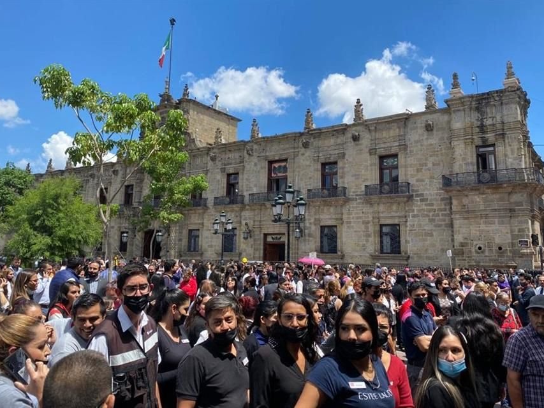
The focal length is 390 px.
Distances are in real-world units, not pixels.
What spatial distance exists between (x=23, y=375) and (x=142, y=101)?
1116 centimetres

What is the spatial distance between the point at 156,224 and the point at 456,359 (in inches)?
1008

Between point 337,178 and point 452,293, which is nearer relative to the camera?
point 452,293

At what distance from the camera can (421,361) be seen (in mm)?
3818

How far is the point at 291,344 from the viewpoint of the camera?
272 cm

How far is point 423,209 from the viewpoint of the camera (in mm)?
19128

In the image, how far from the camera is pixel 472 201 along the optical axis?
17825mm

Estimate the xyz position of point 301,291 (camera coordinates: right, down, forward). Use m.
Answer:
(0.68, 1.99, 8.82)

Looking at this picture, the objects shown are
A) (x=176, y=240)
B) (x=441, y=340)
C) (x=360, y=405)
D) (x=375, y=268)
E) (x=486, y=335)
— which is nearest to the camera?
(x=360, y=405)

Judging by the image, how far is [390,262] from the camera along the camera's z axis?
1938 cm

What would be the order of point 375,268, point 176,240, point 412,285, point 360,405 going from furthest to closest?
point 176,240 → point 375,268 → point 412,285 → point 360,405

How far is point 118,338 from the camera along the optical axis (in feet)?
8.76

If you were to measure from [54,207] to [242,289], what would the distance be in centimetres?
1236

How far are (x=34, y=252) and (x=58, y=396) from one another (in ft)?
57.7

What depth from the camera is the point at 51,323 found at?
3.34 metres

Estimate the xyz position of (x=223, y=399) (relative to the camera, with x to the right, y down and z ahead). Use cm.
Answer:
(-33, 131, 258)

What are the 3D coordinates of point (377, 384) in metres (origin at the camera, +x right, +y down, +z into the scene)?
(0.60, 1.04, 2.23)

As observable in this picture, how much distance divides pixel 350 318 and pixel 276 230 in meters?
20.6

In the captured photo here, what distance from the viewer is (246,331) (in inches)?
151

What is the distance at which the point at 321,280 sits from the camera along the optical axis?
37.0 ft

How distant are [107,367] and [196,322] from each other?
8.62 feet

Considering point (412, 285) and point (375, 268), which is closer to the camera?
point (412, 285)
